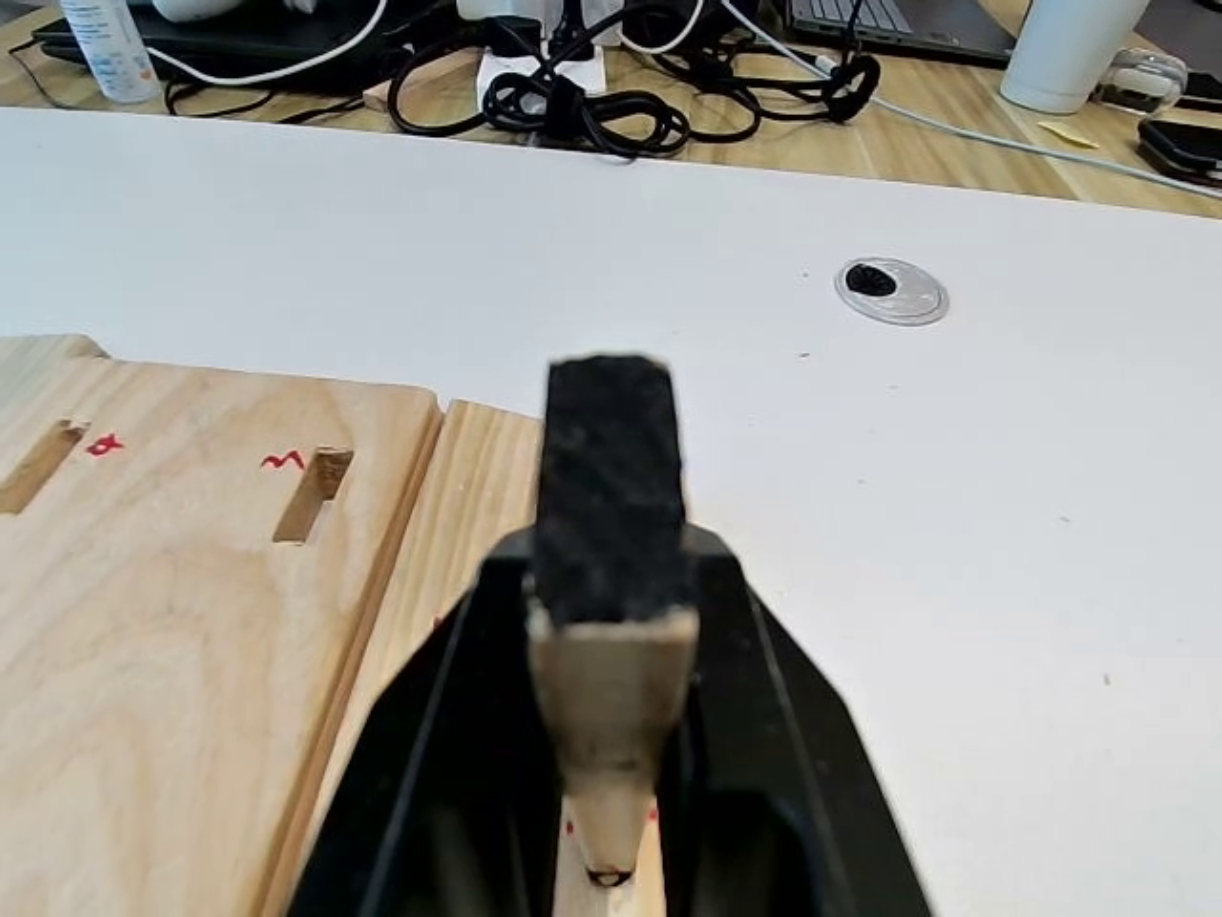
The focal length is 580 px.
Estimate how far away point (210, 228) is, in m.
0.306
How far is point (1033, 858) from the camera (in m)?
0.154
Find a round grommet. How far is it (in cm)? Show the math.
Location: (888, 291)
Opposite edges: (836, 277), (948, 305)
Size in pixels = sqrt((948 - 836)^2 + (305 - 277)^2) = 115 px
True size: about 5.8 cm
Depth = focal length * true size / size in pixels = 580 * 5.8 / 115 = 29.3 cm
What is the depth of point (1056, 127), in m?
0.469
